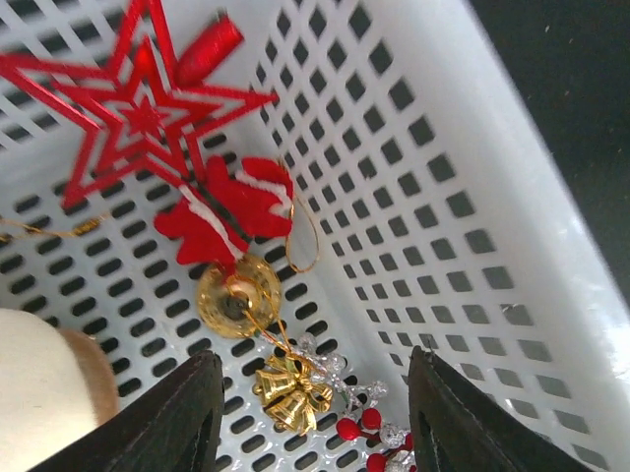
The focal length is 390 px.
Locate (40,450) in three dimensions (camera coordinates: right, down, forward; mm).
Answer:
(-92, 71, 127)

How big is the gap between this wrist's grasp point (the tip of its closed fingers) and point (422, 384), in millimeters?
25

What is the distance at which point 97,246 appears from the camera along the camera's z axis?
15.9cm

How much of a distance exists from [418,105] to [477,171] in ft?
0.070

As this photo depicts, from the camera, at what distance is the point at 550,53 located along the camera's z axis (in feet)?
0.687

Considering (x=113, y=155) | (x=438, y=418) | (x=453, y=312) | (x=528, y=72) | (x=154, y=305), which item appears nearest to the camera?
(x=438, y=418)

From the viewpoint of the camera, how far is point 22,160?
148 millimetres

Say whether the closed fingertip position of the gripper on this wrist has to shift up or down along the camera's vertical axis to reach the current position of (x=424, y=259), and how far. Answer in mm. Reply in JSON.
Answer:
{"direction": "up", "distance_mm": 27}

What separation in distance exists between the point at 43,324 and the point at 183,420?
95 mm

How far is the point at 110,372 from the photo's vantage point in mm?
148

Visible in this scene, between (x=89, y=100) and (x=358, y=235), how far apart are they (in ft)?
0.336

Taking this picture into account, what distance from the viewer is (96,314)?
0.157 metres

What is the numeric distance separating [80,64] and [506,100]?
13.2 cm

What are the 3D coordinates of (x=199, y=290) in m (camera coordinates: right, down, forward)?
(-0.049, 0.022, 0.161)

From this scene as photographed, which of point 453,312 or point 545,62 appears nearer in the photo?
point 453,312

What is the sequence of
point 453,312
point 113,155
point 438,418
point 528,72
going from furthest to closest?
point 528,72 > point 113,155 > point 453,312 > point 438,418

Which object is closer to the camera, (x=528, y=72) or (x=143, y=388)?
(x=143, y=388)

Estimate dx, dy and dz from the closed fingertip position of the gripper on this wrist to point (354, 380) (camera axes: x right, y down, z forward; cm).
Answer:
(1.7, 3.1, 7.9)

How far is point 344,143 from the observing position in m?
0.124

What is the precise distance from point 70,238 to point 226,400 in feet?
0.307

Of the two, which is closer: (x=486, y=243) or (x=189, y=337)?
(x=486, y=243)

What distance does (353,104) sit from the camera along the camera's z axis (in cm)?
11.2

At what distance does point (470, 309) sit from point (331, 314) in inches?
2.95

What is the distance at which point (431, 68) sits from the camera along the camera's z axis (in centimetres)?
8.4

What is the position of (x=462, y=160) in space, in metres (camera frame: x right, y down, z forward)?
(0.034, -0.018, 0.089)

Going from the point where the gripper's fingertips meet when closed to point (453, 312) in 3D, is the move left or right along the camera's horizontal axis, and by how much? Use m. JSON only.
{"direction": "right", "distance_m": 0.041}

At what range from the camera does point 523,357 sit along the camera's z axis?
0.101 metres
